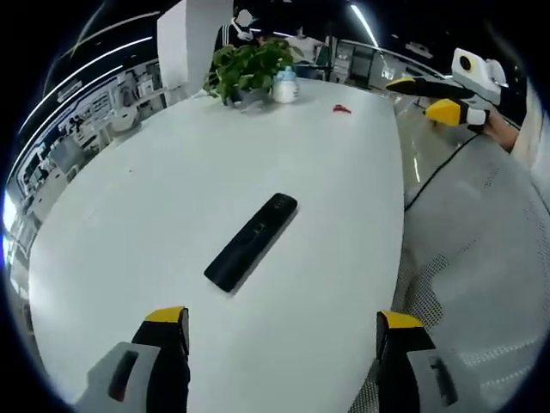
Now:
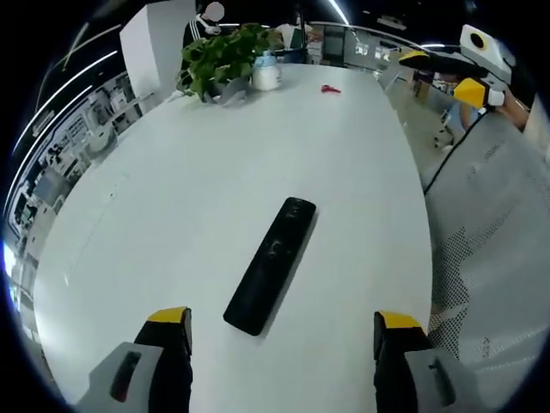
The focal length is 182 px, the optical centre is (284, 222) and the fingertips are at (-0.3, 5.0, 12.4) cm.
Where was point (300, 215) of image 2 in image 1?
[283, 207]
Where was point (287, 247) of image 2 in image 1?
[268, 229]
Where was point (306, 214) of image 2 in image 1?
[288, 208]
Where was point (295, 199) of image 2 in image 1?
[282, 194]
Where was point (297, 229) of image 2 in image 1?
[278, 218]
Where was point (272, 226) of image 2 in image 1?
[258, 213]
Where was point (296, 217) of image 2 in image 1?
[280, 208]
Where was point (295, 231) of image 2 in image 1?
[276, 219]
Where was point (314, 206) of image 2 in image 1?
[296, 202]
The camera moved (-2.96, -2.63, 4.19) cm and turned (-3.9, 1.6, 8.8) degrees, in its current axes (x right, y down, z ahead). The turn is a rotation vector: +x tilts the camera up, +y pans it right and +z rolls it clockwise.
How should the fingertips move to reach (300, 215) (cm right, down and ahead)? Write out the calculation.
Same point in image 1: (283, 207)
Lens distortion: small
With the camera's turn undone = (283, 207) rotated by (3.9, -1.6, -8.8) degrees = (275, 195)
Parallax in x = 275 - 300 = -25 px
Pixels from centre = 275 - 284 = -9 px
Depth = (focal length * move right - pixels from centre * move ahead) / parallax = (182 * (-2.96) - (-9) * 4.19) / (-25) = (-538.72 - (-37.71)) / (-25) = -501.01 / (-25) = 20.0 cm
Right of the camera = (x - centre x) * depth / focal length = (300 - 284) * 20.0 / 182 = 1.8 cm
Down from the camera = (y - centre y) * depth / focal length = (215 - 222) * 20.0 / 182 = -0.8 cm
Offset = (right, down, depth) - fingertips = (1.8, -0.8, 20.0) - (-0.3, 5.0, 12.4) = (2.1, -5.8, 7.6) cm
Is that point where the fingertips would close? no
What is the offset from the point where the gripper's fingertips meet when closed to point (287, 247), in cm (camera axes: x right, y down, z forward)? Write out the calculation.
Same point in image 1: (268, 229)
Lens distortion: small
With the camera's turn undone = (268, 229) rotated by (3.9, -1.6, -8.8) degrees = (263, 219)
Parallax in y = 219 - 247 = -28 px
Pixels from centre = 219 - 222 = -3 px
Depth = (focal length * move down - pixels from centre * move ahead) / parallax = (182 * (-2.63) - (-3) * 4.19) / (-28) = (-478.66 - (-12.57)) / (-28) = -466.09 / (-28) = 16.6 cm
Right of the camera = (x - centre x) * depth / focal length = (287 - 284) * 16.6 / 182 = 0.3 cm
Down from the camera = (y - centre y) * depth / focal length = (247 - 222) * 16.6 / 182 = 2.3 cm
Offset = (right, down, depth) - fingertips = (0.3, 2.3, 16.6) - (-0.3, 5.0, 12.4) = (0.6, -2.7, 4.2) cm
Is that point where the fingertips would close? no
